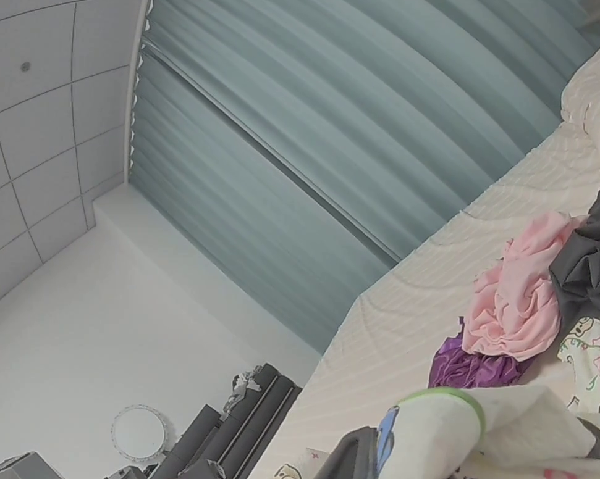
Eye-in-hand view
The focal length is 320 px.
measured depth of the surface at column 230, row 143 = 2.27 m
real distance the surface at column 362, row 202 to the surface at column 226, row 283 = 1.85 m
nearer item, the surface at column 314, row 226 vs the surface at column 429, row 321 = the surface at column 429, row 321
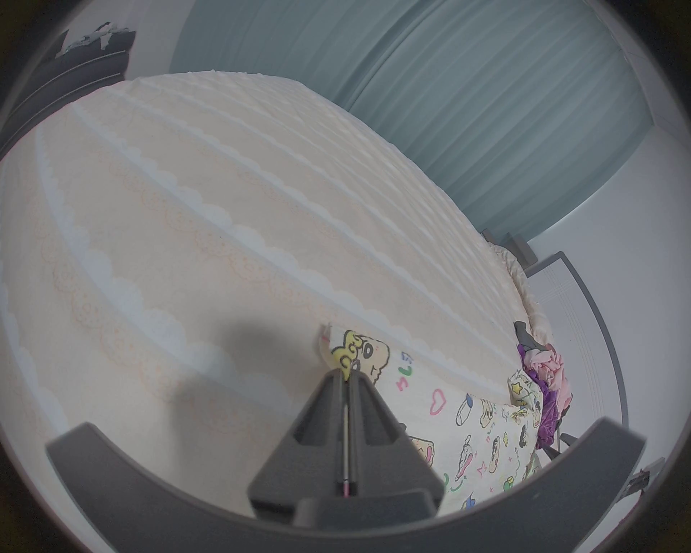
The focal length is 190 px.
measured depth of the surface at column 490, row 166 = 0.90 m
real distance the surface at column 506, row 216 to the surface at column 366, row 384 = 1.81 m
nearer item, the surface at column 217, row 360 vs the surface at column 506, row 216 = the surface at column 217, row 360
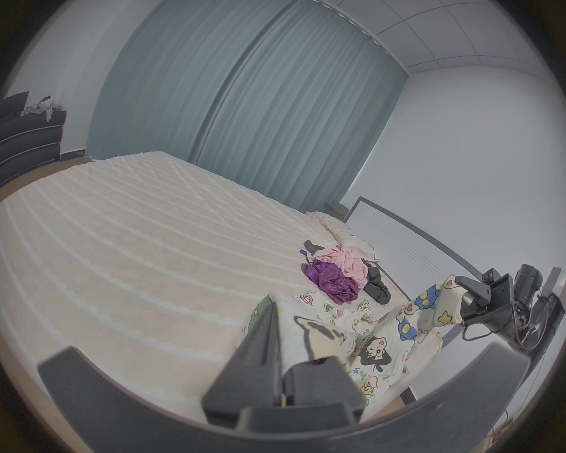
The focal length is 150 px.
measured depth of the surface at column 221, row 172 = 1.44 m
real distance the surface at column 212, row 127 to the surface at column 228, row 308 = 1.56 m
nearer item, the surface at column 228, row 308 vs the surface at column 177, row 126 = the surface at column 228, row 308
